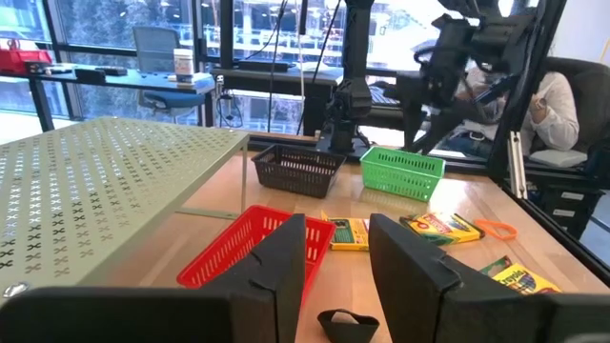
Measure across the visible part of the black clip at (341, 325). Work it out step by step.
Physical size ≈ 5.3 cm
Edge pixels: (321, 325), (378, 325)
Apparent size = 378 - 321 = 57 px
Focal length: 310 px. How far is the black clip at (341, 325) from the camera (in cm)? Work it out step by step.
Depth = focal length · physical size / apparent size = 310 · 5.3 / 57 = 28.8 cm
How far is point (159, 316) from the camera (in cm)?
3.6
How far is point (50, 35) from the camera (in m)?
2.946
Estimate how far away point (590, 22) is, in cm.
231.1
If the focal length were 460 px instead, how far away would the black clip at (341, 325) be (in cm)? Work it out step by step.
Depth = focal length · physical size / apparent size = 460 · 5.3 / 57 = 42.8 cm
